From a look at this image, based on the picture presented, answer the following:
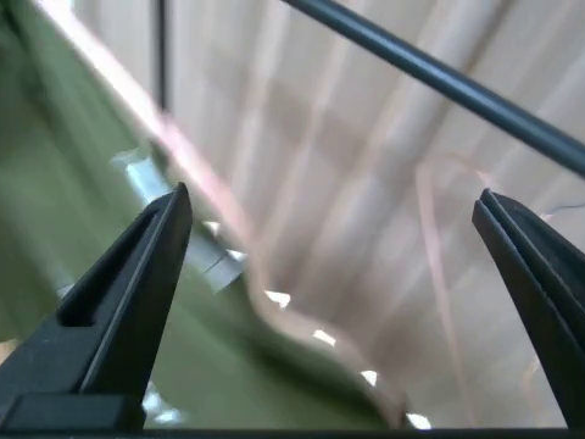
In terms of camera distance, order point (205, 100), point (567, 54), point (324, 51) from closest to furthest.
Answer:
point (567, 54)
point (324, 51)
point (205, 100)

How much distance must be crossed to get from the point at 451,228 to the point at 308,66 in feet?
1.36

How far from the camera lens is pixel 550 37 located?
0.50m

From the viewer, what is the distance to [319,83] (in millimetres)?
752

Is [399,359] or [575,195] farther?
[399,359]

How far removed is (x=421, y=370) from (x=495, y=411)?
201mm

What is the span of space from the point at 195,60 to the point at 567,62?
0.73 metres

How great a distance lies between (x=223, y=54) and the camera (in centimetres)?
85.5

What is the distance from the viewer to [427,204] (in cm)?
76.9

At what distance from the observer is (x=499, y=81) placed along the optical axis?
0.57 metres

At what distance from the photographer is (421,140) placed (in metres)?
0.70

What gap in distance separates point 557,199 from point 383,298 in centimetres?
48.4

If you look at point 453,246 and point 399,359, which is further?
point 399,359

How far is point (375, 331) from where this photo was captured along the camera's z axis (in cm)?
109.1

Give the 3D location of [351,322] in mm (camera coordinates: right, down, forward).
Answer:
(172, 297, 1137)

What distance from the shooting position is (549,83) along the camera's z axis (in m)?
0.53

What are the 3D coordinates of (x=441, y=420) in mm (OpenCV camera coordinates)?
(438, 588, 1137)

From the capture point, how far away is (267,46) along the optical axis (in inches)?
30.55

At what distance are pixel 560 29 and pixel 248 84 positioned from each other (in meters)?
0.58

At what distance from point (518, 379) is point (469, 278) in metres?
0.29

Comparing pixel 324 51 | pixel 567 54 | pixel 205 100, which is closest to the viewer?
pixel 567 54

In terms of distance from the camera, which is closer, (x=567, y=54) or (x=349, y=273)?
(x=567, y=54)

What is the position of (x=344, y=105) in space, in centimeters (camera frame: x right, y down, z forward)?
(9.9, -21.6, 75.0)
